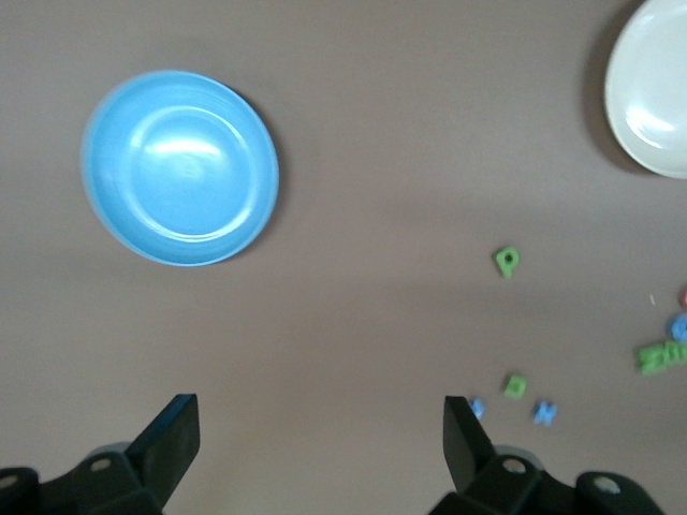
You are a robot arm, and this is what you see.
In the wrist camera view, aligning the jaws with the blue plate at x=179, y=166 takes a move of 0.172 meters to the left and 0.140 meters up.
The blue plate at x=179, y=166 has a depth from the camera of 0.451 meters.
